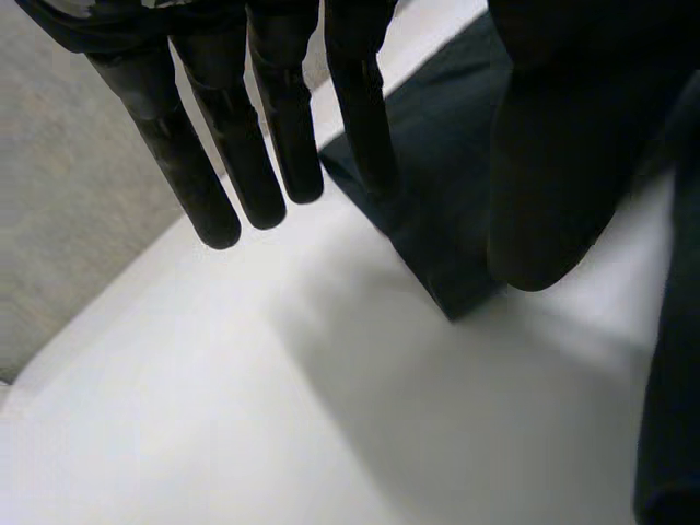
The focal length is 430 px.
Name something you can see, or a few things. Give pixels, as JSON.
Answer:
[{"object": "shorts", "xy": [438, 197]}]

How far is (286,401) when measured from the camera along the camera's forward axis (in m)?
0.197

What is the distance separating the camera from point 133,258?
0.578 meters

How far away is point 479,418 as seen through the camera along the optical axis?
142mm

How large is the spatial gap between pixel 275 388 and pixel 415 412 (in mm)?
79

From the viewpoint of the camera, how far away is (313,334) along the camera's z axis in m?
0.219

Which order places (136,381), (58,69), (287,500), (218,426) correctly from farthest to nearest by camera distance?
(58,69), (136,381), (218,426), (287,500)

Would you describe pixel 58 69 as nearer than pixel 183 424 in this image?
No

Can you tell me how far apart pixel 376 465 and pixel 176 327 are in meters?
0.224

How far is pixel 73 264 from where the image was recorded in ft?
1.807

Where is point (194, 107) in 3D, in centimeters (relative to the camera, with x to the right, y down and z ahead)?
(-20.2, -20.5, 55.1)

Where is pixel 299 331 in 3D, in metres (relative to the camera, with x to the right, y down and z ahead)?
(-0.027, 0.035, 0.228)

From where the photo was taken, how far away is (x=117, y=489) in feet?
0.745

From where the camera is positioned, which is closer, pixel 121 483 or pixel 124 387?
pixel 121 483

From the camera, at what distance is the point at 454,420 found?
0.481ft

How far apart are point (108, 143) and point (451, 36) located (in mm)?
418

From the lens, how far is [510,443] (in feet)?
0.428

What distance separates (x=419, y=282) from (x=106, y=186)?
49.3 centimetres
